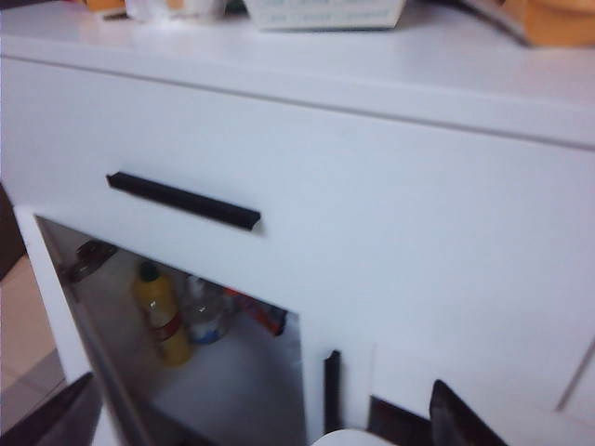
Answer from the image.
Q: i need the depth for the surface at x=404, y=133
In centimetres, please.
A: 22.9 centimetres
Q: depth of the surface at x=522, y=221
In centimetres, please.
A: 22.3 centimetres
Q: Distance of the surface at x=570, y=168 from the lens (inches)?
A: 7.8 inches
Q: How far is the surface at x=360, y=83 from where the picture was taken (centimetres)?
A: 22.7 centimetres
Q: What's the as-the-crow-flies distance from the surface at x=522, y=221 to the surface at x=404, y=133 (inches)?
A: 3.0 inches
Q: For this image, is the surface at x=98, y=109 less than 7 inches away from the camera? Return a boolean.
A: false
